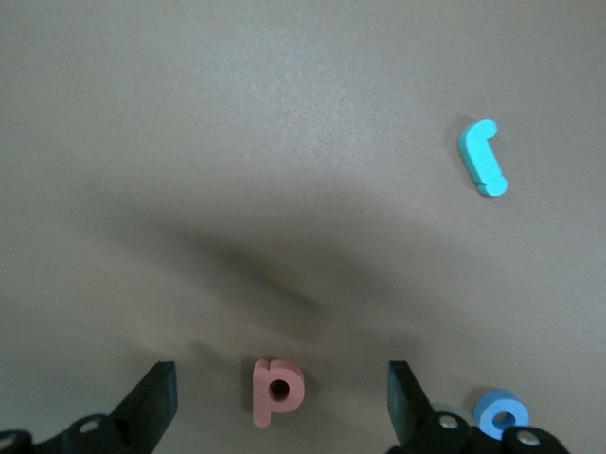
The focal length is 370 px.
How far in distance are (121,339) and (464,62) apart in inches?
8.01

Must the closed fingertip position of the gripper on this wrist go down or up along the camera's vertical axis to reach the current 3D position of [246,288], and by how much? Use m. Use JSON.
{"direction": "up", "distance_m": 0.035}

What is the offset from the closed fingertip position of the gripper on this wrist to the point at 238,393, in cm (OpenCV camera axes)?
(-2.4, 2.0, 2.0)

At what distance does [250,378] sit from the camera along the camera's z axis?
183mm

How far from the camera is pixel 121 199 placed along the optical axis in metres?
0.166

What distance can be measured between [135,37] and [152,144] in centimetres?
4.5

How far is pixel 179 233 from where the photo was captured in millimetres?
169

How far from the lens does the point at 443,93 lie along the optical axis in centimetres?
16.0

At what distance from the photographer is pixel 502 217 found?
0.557ft

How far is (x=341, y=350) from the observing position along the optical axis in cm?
18.1

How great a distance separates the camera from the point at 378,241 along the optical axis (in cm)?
17.1

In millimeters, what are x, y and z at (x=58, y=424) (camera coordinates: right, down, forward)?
(-126, 98, 185)

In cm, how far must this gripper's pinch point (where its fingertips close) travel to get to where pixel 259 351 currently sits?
2.1

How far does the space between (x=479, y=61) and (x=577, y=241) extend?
0.096 m

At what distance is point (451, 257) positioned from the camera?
0.567 feet

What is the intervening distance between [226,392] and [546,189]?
0.182m

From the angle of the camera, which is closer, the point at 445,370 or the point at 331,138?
the point at 331,138

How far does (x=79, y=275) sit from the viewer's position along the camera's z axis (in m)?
0.172

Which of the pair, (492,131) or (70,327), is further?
(70,327)

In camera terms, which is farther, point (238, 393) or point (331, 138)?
point (238, 393)

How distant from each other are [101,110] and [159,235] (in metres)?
0.060

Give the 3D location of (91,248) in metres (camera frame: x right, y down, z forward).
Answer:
(-0.100, 0.008, 0.170)

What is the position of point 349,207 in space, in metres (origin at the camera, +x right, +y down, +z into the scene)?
(0.020, -0.011, 0.168)

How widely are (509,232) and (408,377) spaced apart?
88mm

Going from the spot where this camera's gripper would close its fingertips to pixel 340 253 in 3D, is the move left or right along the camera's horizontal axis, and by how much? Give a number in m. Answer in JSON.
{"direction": "right", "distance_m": 0.026}
